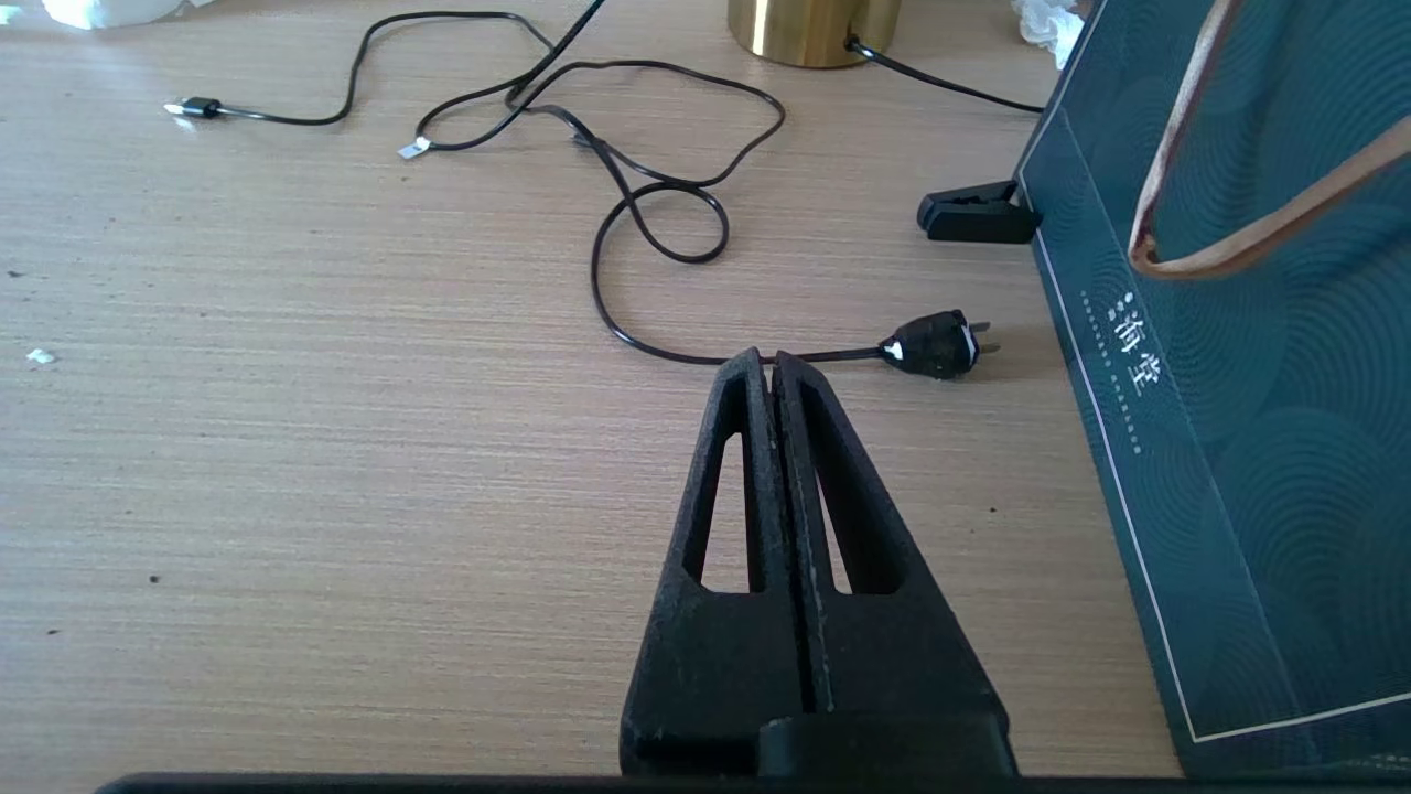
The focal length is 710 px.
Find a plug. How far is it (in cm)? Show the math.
Location: (933, 349)
Edges: (926, 317), (951, 378)
Span in the image = √((951 − 926)² + (378 − 317)²) = 66 px
Actual span ≈ 3.5 cm
Depth = focal length × actual span / span in the image = 710 × 3.5 / 66 = 37.7 cm
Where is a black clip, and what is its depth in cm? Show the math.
Location: (962, 216)
Edges: (918, 212), (1033, 212)
Span in the image = 1033 − 918 = 115 px
Actual span ≈ 6.9 cm
Depth = focal length × actual span / span in the image = 710 × 6.9 / 115 = 42.6 cm
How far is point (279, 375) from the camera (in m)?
0.350
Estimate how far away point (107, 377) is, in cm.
34.3
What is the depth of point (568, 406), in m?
0.349
